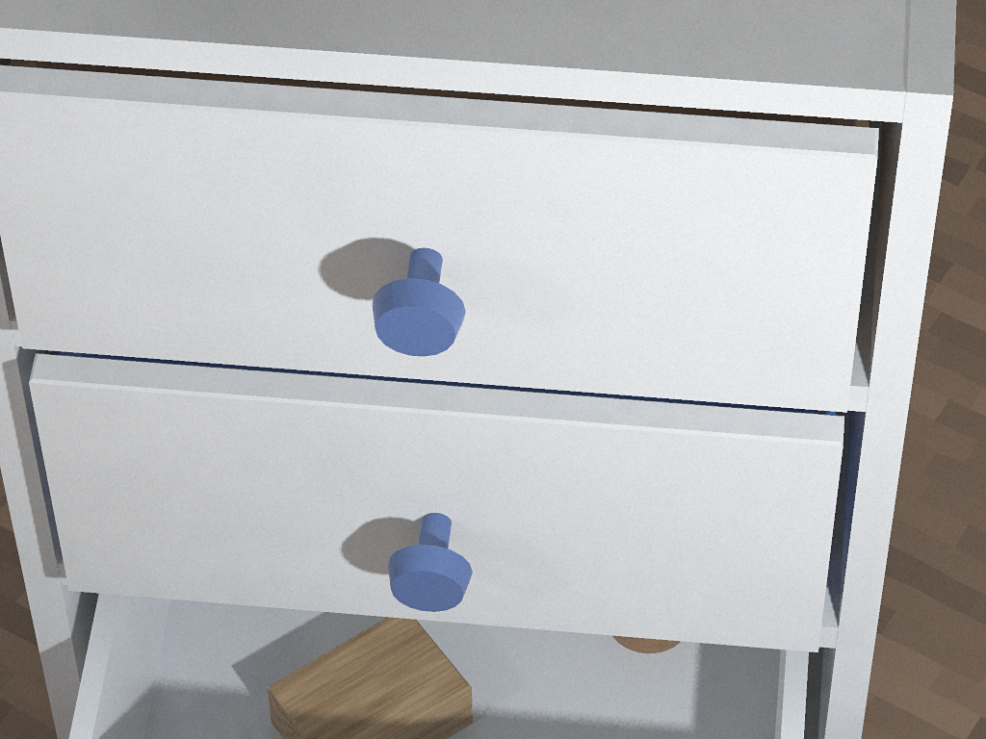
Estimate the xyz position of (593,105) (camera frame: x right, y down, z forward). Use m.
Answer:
(0.033, -0.088, 1.158)

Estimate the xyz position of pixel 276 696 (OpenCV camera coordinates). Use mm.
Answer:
(-82, 123, 1313)

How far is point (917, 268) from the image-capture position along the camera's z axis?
104.1 cm

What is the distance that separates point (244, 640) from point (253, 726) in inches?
1.55

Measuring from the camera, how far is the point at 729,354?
1.065m

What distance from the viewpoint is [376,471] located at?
1.134 metres

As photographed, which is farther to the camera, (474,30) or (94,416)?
(94,416)

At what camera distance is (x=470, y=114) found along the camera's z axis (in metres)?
0.996

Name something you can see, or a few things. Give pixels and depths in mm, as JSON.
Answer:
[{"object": "block", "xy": [375, 689], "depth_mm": 1314}]

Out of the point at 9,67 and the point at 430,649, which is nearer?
the point at 9,67

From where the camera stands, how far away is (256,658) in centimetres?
135.5

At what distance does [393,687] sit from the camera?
131.5cm

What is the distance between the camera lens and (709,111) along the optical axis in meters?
1.156

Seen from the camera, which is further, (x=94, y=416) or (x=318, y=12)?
(x=94, y=416)

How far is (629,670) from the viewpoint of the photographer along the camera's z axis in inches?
53.17

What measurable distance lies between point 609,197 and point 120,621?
1.093 feet

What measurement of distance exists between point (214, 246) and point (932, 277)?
51.6cm
